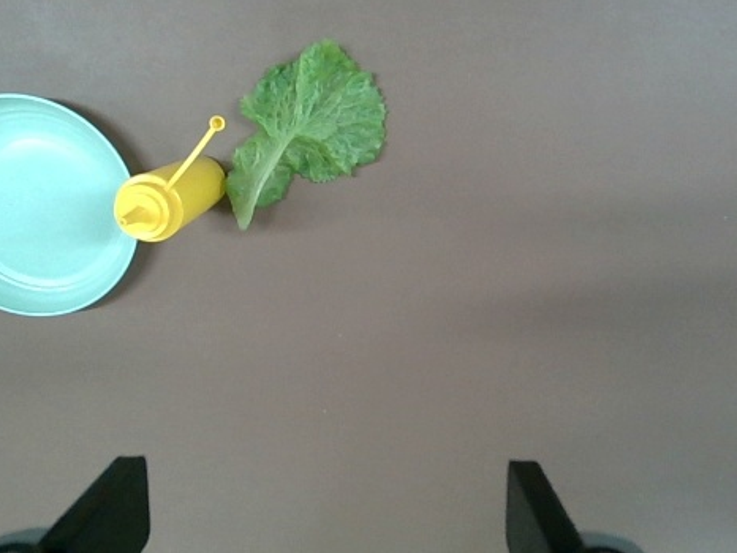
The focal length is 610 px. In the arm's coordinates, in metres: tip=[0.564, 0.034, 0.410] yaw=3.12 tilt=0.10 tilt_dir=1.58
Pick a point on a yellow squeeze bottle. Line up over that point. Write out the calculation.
Yellow squeeze bottle: at (168, 201)
Spot straight below the gripper: (356, 219)
Offset right in the picture: about -0.125 m
Offset up in the picture: about 0.038 m
Picture right, in the arm's axes = (cos(yaw), sin(yaw)) = (cos(3.12), sin(3.12)) = (-1.000, 0.022)
Picture up, in the arm's axes = (-sin(yaw), cos(yaw)) = (-0.022, -1.000)
Move = offset right * picture right + offset up * picture up = -0.125 * (-1.000, 0.022) + 0.038 * (-0.022, -1.000) = (0.124, -0.041) m
Goal = tip + move = (0.564, 0.034) + (0.124, -0.041) = (0.688, -0.007) m
Distance to move = sqrt(0.124^2 + (-0.041)^2) = 0.131 m
Lined up to begin with (within 0.02 m)? 0.131 >= 0.02, so no
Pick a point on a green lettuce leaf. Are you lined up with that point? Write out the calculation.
Green lettuce leaf: at (315, 125)
Spot straight below the gripper: (356, 219)
Offset right in the picture: about -0.033 m
Offset up in the picture: about 0.086 m
Picture right, in the arm's axes = (cos(yaw), sin(yaw)) = (cos(3.12), sin(3.12)) = (-1.000, 0.022)
Picture up, in the arm's axes = (-sin(yaw), cos(yaw)) = (-0.022, -1.000)
Move = offset right * picture right + offset up * picture up = -0.033 * (-1.000, 0.022) + 0.086 * (-0.022, -1.000) = (0.031, -0.087) m
Goal = tip + move = (0.564, 0.034) + (0.031, -0.087) = (0.595, -0.053) m
Distance to move = sqrt(0.031^2 + (-0.087)^2) = 0.092 m
Lined up (within 0.02 m)? 0.092 >= 0.02, so no
